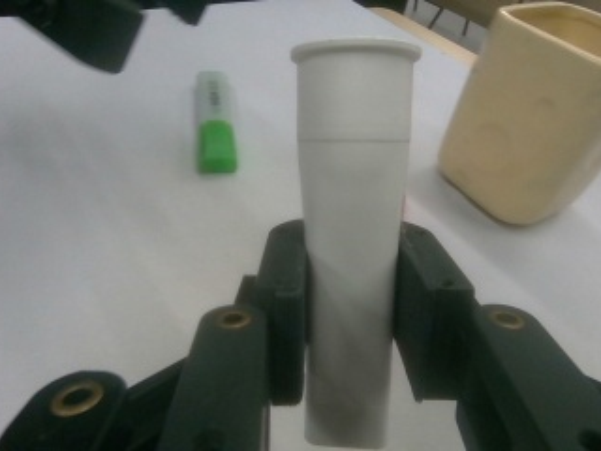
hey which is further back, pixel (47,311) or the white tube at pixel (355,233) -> Pixel (47,311) is the farther one.
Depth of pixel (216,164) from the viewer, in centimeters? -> I'd estimate 26.3 centimeters.
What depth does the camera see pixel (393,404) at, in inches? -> The camera is 6.9 inches from pixel (393,404).
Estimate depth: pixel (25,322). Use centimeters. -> About 18.1 centimeters.
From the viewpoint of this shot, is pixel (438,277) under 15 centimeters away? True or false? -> true
